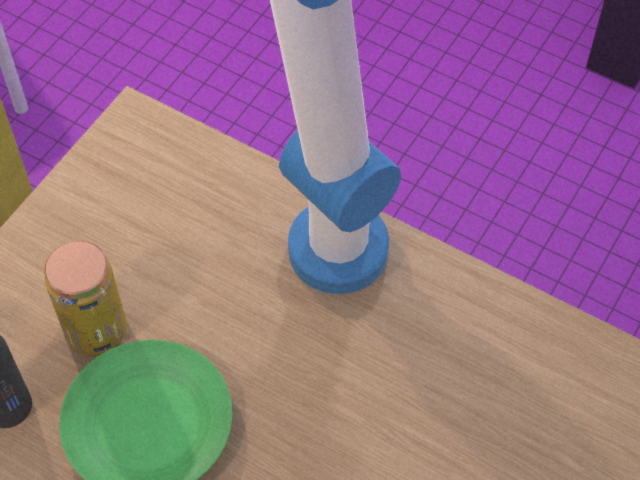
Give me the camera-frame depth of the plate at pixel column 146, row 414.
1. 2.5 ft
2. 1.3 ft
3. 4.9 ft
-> 3.
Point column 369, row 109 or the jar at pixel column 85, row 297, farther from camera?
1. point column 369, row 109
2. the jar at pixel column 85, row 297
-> 1.
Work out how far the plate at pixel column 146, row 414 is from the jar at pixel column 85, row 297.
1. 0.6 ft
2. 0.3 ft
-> 1.
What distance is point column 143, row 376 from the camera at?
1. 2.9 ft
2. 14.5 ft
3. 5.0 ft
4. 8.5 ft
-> 3.
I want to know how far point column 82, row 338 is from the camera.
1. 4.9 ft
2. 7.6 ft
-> 1.
